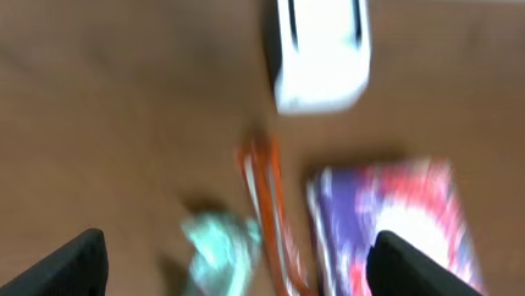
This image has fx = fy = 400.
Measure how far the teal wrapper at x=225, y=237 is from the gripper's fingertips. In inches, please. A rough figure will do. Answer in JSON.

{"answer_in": 8}

